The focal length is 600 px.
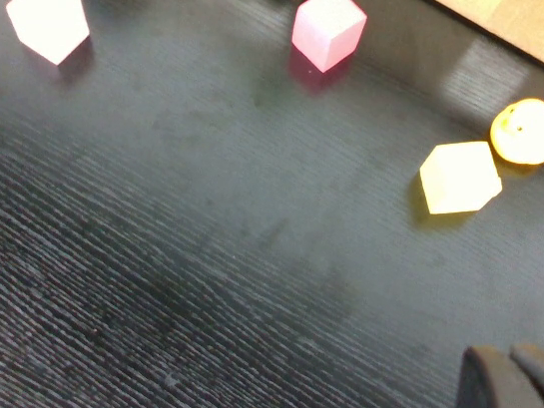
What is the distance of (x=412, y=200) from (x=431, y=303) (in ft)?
0.25

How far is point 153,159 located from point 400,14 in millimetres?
236

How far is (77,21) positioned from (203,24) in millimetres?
92

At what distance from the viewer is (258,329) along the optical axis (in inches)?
15.03

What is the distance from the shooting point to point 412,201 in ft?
1.42

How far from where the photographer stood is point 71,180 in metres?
0.41

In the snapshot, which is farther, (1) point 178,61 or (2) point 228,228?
(1) point 178,61

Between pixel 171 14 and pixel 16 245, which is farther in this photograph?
pixel 171 14

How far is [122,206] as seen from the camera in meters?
0.40

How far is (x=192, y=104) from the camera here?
0.44m

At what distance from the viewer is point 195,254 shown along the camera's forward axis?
39.6cm

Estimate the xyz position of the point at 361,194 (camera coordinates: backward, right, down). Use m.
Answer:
(-0.429, 0.063, -0.007)

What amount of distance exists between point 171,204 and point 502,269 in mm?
231

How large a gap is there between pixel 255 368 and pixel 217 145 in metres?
0.16

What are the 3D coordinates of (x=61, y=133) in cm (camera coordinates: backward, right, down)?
(-41.9, -14.5, -4.9)

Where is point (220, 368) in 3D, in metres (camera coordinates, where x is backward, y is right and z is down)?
(-0.369, -0.032, 0.102)

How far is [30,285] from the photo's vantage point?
376 millimetres

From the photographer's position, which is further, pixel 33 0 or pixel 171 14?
pixel 171 14

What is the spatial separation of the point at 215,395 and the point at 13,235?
0.536 ft

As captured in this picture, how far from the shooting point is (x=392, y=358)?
385 millimetres

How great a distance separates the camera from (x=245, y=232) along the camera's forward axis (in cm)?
40.6
